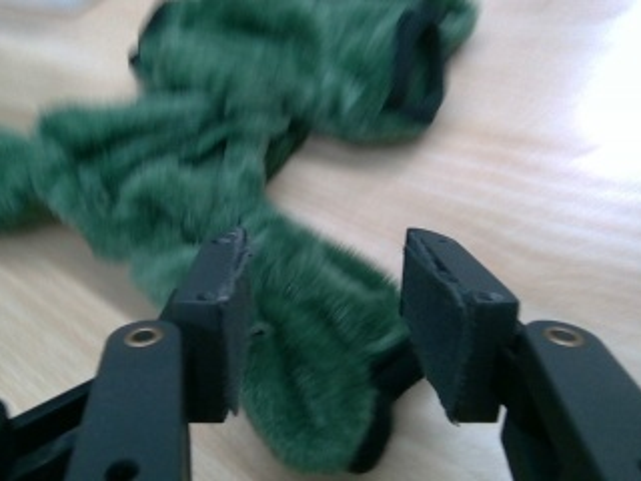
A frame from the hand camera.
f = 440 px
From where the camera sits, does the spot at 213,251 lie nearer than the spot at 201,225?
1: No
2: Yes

2: Yes

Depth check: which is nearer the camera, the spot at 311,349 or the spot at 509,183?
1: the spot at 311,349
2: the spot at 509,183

1: the spot at 311,349

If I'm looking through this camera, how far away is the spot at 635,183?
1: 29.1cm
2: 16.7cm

2: 16.7cm

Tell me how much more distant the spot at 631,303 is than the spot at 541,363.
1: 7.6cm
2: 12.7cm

1: 7.6cm

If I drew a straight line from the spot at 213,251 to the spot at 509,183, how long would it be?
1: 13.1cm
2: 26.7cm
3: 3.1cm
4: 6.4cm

1: 13.1cm

